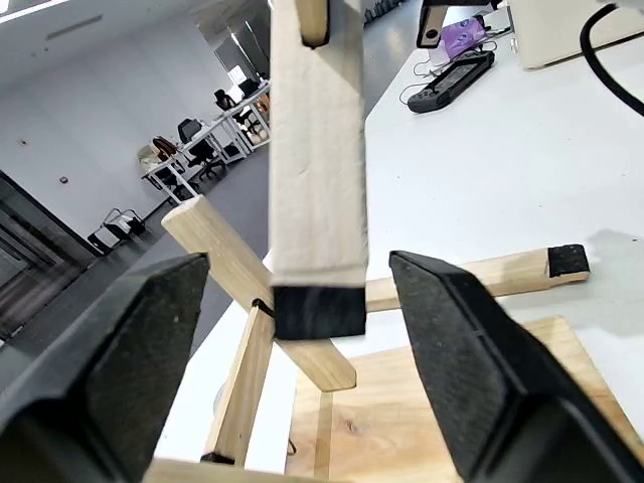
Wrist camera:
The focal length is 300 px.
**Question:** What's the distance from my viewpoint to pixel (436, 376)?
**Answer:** 7 cm

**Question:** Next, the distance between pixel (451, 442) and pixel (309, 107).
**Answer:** 11 cm

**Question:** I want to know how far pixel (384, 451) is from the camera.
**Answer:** 23 cm

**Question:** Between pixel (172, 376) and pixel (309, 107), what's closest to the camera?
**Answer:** Pixel (172, 376)

